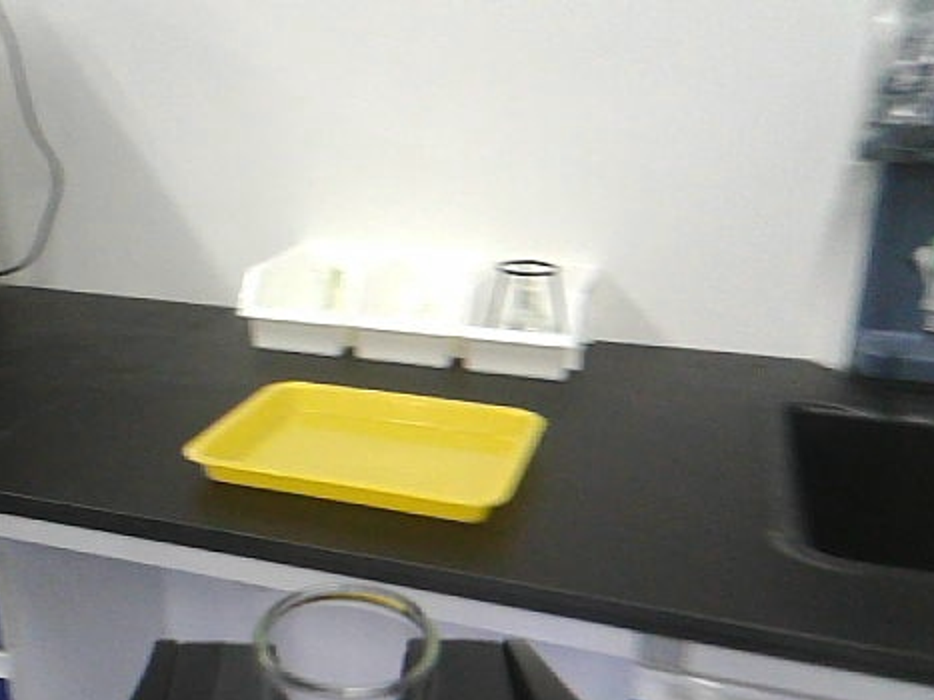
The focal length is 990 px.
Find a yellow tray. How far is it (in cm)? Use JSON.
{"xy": [373, 449], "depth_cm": 110.2}
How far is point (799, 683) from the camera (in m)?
0.786
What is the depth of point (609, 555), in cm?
87.0
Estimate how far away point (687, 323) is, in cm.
142.8
